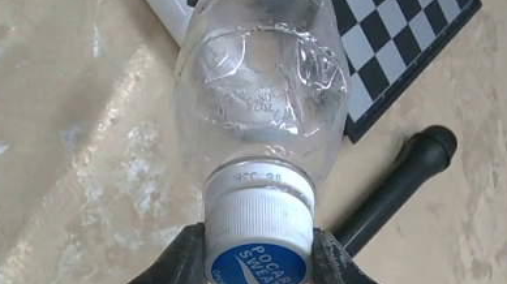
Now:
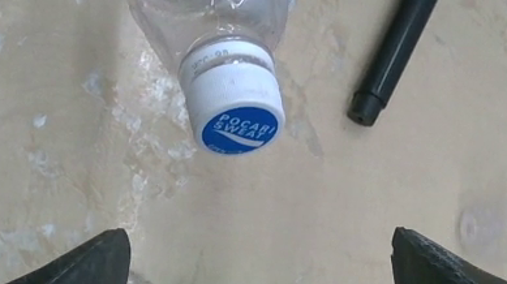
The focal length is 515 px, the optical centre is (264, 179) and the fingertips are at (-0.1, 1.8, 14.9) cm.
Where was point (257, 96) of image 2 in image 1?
[308, 241]
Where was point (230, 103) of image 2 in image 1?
[276, 237]
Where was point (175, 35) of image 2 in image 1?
[222, 136]
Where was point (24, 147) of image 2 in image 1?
out of view
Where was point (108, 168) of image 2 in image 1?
[46, 227]
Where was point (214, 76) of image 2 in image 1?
[263, 198]
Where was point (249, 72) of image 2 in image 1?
[300, 210]
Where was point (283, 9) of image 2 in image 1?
[334, 157]
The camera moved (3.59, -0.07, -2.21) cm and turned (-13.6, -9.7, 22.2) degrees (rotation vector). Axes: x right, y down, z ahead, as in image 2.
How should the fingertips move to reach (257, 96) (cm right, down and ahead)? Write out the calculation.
Same point in image 1: (308, 241)
Lens distortion: small
With the camera's turn undone = (308, 241) rotated by (13.6, 9.7, -22.2) degrees = (394, 82)
Shift in x = 394 - 257 = 137 px
Pixels from centre = 394 - 264 = 130 px
Depth = (focal length * move right - pixels from centre * move ahead) / shift = (515 * 3.59 - 130 * (-2.21)) / 137 = (1848.85 - (-287.3)) / 137 = 2136.15 / 137 = 15.6 cm
Right of the camera = (x - centre x) * depth / focal length = (257 - 264) * 15.6 / 515 = -0.2 cm
Down from the camera = (y - centre y) * depth / focal length = (96 - 179) * 15.6 / 515 = -2.5 cm
Offset = (right, down, depth) - fingertips = (-0.2, -2.5, 15.6) - (-0.1, 1.8, 14.9) = (-0.1, -4.3, 0.7) cm
Would the fingertips close on that exact spot? no
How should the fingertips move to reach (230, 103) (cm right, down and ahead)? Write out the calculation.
Same point in image 1: (276, 237)
Lens distortion: small
With the camera's turn undone = (276, 237) rotated by (13.6, 9.7, -22.2) degrees = (361, 91)
Shift in x = 361 - 230 = 131 px
Pixels from centre = 361 - 264 = 97 px
Depth = (focal length * move right - pixels from centre * move ahead) / shift = (515 * 3.59 - 97 * (-2.21)) / 131 = (1848.85 - (-214.37)) / 131 = 2063.22 / 131 = 15.7 cm
Right of the camera = (x - centre x) * depth / focal length = (230 - 264) * 15.7 / 515 = -1.0 cm
Down from the camera = (y - centre y) * depth / focal length = (103 - 179) * 15.7 / 515 = -2.3 cm
Offset = (right, down, depth) - fingertips = (-1.0, -2.3, 15.7) - (-0.1, 1.8, 14.9) = (-0.9, -4.1, 0.8) cm
Would the fingertips close on that exact spot? no
